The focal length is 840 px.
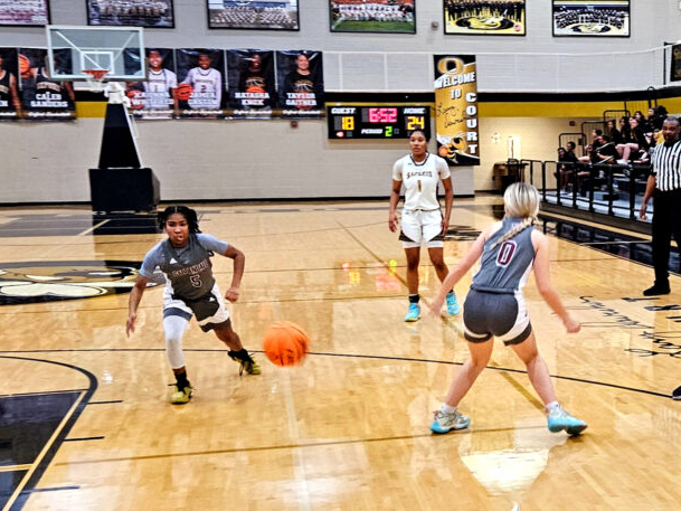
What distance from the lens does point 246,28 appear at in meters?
24.5

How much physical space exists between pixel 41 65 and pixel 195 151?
486 centimetres

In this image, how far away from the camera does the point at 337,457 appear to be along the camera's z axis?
433 centimetres

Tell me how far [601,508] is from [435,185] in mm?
4612

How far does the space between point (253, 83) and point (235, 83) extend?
20.7 inches

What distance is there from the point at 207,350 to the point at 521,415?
2.91m

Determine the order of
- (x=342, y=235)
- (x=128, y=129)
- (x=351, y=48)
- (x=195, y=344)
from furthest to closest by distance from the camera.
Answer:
(x=351, y=48) → (x=128, y=129) → (x=342, y=235) → (x=195, y=344)

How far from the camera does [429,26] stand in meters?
25.5

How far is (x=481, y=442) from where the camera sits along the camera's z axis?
4510 mm

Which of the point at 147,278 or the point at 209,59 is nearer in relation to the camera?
the point at 147,278

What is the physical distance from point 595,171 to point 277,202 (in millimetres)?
10353

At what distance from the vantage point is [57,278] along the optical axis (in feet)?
35.1

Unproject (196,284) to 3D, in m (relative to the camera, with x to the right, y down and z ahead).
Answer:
(-0.95, 0.19, 5.51)

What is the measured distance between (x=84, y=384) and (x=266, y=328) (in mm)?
2208

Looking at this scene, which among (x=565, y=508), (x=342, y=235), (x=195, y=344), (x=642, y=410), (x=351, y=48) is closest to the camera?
(x=565, y=508)

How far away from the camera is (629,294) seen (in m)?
8.91

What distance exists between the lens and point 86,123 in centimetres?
2409

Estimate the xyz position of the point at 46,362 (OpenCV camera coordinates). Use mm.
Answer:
(-2290, 836, 6466)

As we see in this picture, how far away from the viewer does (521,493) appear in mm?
3822

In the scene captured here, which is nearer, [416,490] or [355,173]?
[416,490]

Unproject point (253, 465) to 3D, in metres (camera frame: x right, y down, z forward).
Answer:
(-0.44, 1.06, 4.24)

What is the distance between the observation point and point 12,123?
23.6 m
